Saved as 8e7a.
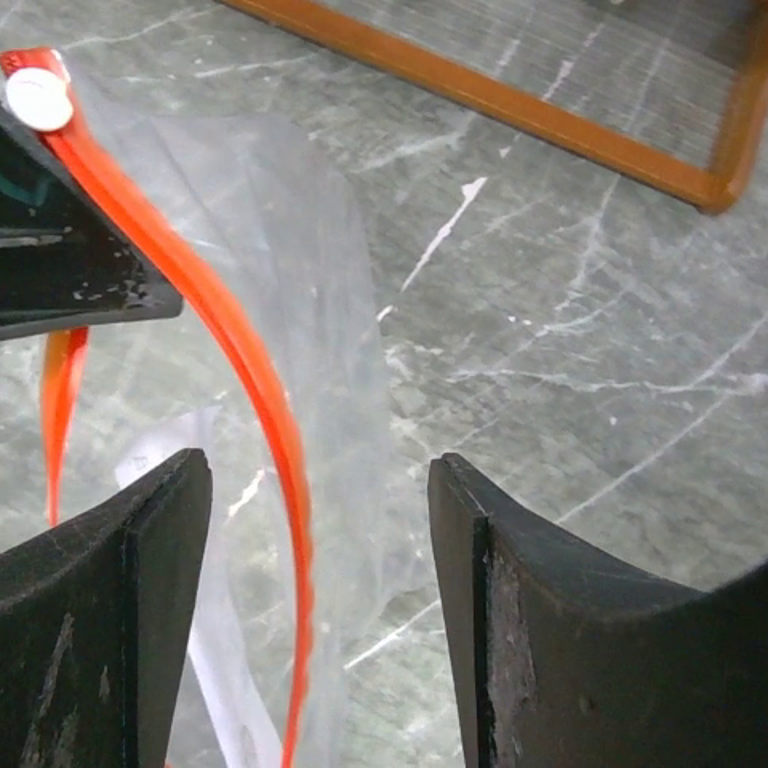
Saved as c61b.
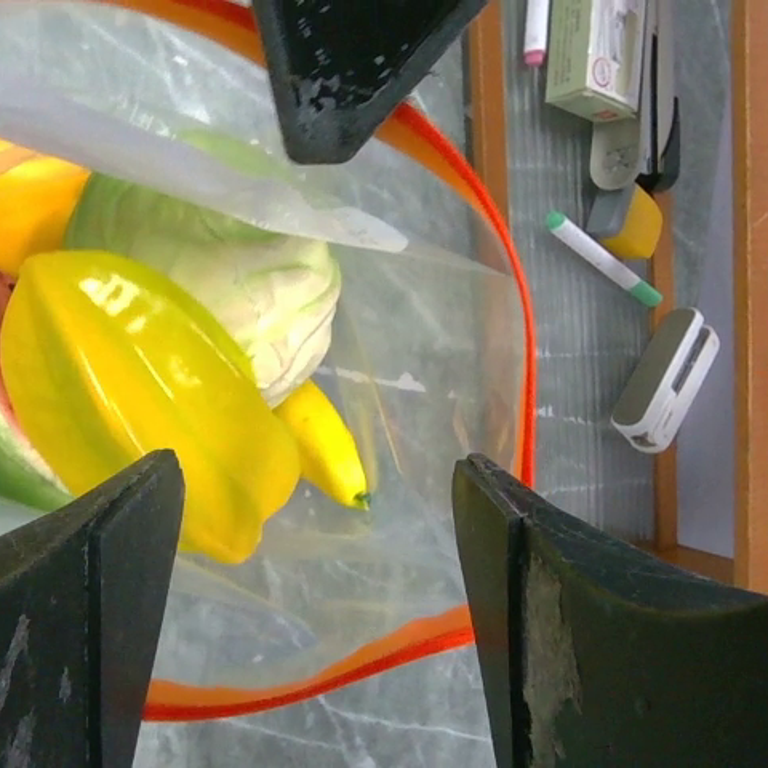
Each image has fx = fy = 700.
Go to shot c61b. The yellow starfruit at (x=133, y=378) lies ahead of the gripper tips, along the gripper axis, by 3 centimeters.
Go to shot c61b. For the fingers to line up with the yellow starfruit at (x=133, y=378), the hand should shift 5 centimeters to the left.
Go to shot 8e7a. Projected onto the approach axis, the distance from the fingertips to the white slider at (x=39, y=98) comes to 7 centimeters.
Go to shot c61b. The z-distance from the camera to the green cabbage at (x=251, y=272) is 21 centimeters.
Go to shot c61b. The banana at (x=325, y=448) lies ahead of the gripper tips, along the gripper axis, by 7 centimeters.
